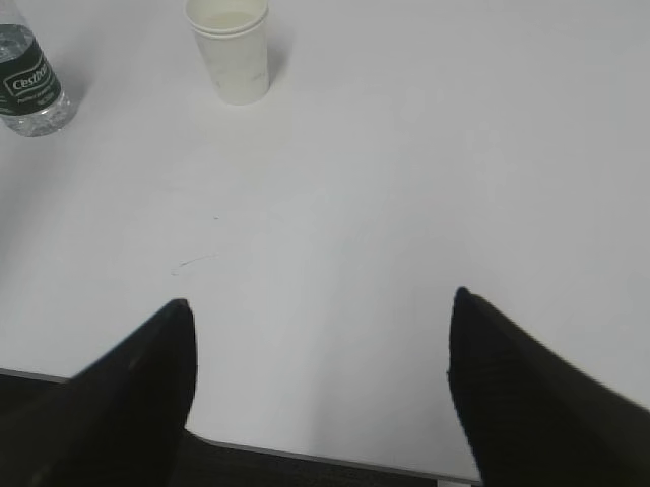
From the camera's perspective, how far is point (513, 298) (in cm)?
36.5

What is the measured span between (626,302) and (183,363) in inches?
13.92

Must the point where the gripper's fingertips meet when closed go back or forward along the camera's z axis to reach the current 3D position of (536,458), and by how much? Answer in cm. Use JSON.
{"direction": "back", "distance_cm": 4.2}

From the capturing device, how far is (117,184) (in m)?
0.431

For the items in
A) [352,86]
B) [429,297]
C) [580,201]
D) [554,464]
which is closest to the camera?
[554,464]

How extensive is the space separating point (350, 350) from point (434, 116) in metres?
0.247

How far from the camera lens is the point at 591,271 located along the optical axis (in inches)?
14.85

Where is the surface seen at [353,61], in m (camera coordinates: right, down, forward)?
(0.028, -0.172, 0.523)

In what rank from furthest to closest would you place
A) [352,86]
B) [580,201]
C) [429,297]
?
[352,86] → [580,201] → [429,297]

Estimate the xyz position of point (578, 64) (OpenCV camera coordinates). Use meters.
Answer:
(0.257, -0.165, 0.515)

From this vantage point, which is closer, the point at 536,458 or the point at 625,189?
the point at 536,458

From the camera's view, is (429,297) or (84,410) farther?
(429,297)

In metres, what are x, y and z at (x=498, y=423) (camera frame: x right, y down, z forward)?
(0.032, 0.037, 0.094)

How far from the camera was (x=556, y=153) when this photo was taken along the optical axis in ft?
1.462

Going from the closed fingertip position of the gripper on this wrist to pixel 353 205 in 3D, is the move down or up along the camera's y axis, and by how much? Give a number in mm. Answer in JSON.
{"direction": "up", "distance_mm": 42}

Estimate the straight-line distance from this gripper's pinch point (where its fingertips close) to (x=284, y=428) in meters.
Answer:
0.221

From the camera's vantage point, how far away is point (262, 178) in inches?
17.07

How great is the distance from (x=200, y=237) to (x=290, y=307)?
0.097 metres

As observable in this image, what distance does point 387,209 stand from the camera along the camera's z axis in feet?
1.354

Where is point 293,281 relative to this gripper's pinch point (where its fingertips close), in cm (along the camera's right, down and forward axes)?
(-2.5, 1.7, 25.4)

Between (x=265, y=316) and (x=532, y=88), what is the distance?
1.135 feet

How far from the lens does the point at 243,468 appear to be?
0.310 m

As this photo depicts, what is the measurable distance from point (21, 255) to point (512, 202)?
1.292 feet

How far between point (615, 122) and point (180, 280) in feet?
1.355

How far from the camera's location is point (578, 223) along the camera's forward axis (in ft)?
1.320

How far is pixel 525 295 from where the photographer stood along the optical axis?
1.202 ft

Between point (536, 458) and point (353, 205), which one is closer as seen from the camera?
point (536, 458)
